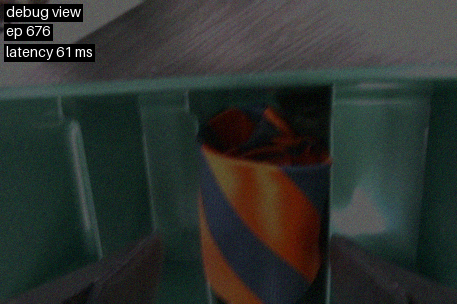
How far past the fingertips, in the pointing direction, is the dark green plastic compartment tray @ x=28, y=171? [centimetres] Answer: 6.6 centimetres
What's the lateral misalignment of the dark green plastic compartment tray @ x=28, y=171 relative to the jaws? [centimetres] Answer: 13.1 centimetres to the left
